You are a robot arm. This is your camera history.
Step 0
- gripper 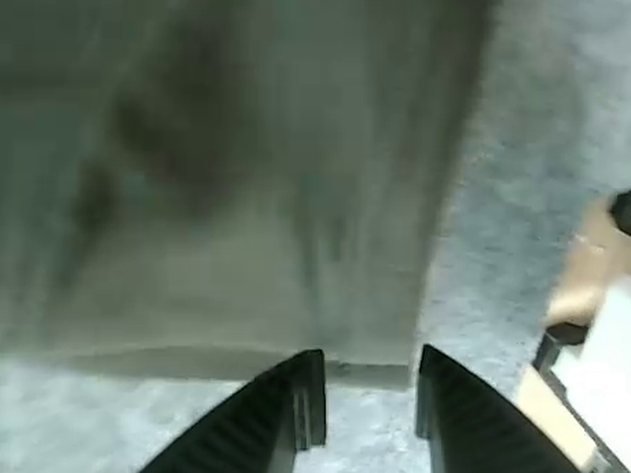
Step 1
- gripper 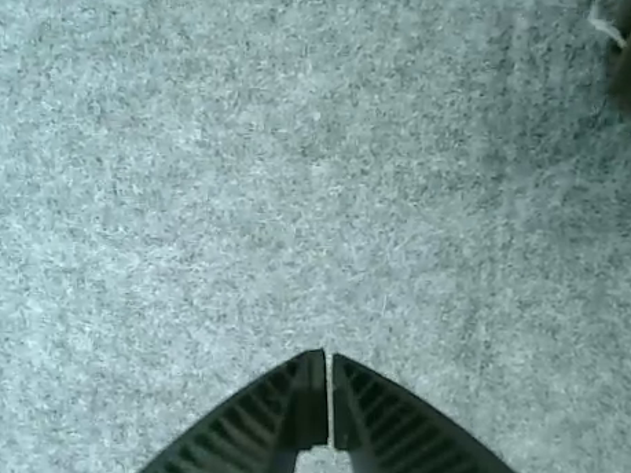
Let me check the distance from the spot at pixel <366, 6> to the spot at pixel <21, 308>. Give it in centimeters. 18cm
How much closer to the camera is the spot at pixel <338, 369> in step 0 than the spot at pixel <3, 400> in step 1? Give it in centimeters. 9cm
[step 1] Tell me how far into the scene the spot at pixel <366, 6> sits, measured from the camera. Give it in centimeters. 21cm
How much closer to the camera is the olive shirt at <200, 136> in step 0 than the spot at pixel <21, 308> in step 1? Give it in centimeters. 11cm
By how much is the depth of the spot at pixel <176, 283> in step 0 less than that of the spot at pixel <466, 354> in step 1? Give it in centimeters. 5cm
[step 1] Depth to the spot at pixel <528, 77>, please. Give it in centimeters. 20cm
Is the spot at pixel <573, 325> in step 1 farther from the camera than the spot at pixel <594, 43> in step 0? yes
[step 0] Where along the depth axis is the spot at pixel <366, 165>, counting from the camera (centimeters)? 16cm
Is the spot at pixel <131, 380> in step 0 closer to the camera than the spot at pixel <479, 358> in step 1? yes
